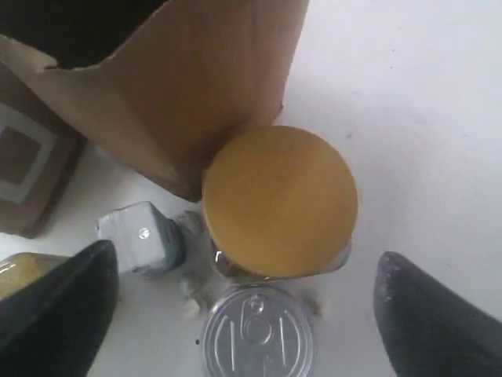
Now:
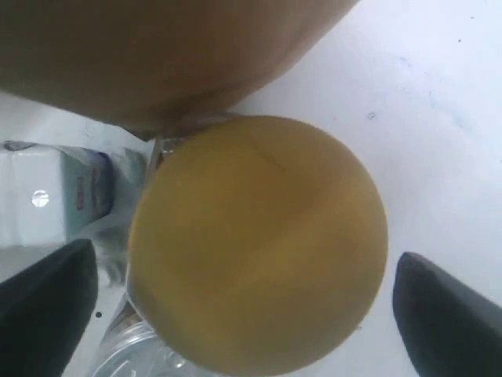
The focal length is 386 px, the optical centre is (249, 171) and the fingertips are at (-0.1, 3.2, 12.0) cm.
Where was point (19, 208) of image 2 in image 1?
[132, 242]
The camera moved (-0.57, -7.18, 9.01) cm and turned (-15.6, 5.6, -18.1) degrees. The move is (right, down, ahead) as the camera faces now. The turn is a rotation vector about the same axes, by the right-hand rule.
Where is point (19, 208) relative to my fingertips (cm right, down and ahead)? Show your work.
In image 1: (132, 242)
Lens distortion: small
Without the rotation = (132, 242) rotated by (15.6, -5.6, 18.1) degrees = (89, 91)
Shift in y = 91 − 208 = -117 px
Pixels from centre = 91 − 171 = -80 px
Depth = (focal length × move down − pixels from centre × move ahead) ÷ shift = (386 × (-7.18) − (-80) × 9.01) ÷ (-117) = (-2771.48 − (-720.8)) ÷ (-117) = -2050.68 ÷ (-117) = 17.5 cm
Right of the camera = (x − centre x) × depth ÷ focal length = (19 − 249) × 17.5 ÷ 386 = -10.4 cm
Down from the camera = (y − centre y) × depth ÷ focal length = (208 − 171) × 17.5 ÷ 386 = 1.7 cm
Offset = (right, down, depth) − fingertips = (-10.4, 1.7, 17.5) − (-0.1, 3.2, 12.0) = (-10.3, -1.5, 5.5) cm
If I closed now, would that point be between the fingertips? no
